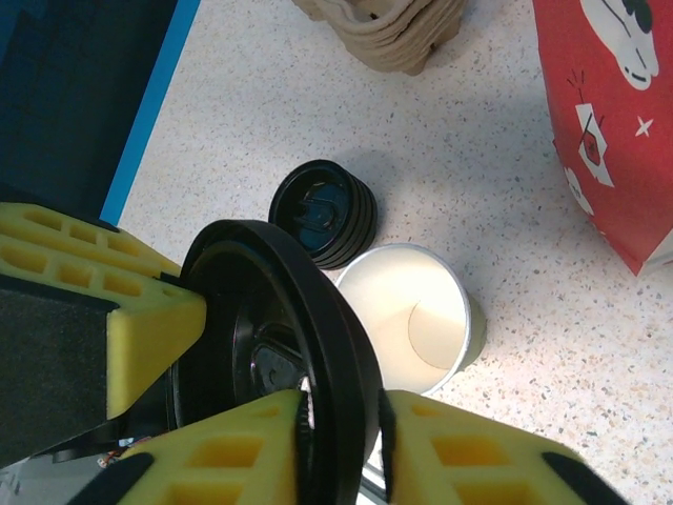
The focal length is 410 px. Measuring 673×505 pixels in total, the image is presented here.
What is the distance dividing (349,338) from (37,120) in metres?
0.67

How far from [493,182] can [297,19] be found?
329mm

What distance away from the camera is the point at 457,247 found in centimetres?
33.4

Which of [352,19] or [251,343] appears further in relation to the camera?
[352,19]

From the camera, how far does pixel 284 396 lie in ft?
0.28

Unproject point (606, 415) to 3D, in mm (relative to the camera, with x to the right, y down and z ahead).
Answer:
(172, 101, 261)

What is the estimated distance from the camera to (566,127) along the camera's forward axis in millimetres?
211

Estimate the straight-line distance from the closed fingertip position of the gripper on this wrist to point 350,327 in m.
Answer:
0.02

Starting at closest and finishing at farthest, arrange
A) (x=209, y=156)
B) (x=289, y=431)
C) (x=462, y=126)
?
(x=289, y=431), (x=462, y=126), (x=209, y=156)

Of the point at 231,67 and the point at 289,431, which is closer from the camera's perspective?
the point at 289,431

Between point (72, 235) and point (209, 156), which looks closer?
point (72, 235)

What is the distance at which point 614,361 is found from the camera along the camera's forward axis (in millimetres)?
264

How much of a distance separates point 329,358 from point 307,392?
0.42 inches

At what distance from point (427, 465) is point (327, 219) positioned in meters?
0.30

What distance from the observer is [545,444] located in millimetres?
65

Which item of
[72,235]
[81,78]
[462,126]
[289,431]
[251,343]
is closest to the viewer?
[289,431]

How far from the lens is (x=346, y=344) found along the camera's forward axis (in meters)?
0.09

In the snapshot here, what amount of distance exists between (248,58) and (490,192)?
1.208ft

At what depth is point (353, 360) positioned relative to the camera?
8.5 cm

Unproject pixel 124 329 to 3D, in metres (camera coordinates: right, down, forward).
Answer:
(-0.053, 0.018, 0.102)

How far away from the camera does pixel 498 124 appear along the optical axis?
1.104 feet

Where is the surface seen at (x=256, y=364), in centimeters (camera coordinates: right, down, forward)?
(-2.9, 3.9, 14.8)

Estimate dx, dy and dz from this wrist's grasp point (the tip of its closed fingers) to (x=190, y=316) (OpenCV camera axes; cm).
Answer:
(-4.7, -1.6, 3.5)

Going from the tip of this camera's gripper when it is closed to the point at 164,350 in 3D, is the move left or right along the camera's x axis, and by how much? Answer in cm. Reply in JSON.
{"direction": "left", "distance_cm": 5.2}

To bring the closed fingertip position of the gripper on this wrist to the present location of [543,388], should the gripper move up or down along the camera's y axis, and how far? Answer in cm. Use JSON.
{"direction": "down", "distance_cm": 5.6}

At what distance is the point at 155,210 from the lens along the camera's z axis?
563mm

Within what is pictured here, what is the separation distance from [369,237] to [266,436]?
292mm
